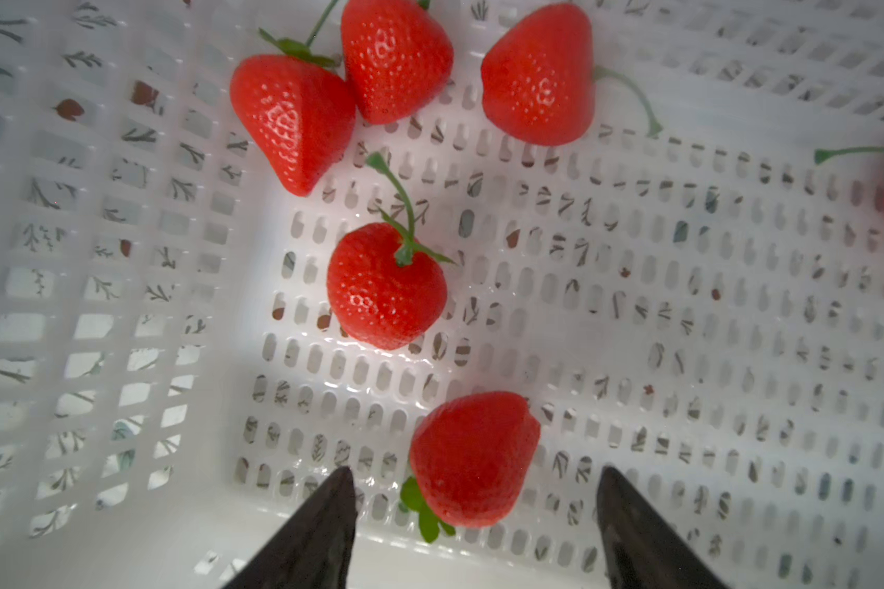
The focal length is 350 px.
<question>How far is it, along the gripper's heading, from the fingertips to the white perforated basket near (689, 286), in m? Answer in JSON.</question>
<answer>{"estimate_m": 0.06}</answer>
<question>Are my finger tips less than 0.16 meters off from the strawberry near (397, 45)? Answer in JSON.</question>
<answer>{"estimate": true}</answer>
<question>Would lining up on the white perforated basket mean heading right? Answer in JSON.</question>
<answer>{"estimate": true}</answer>
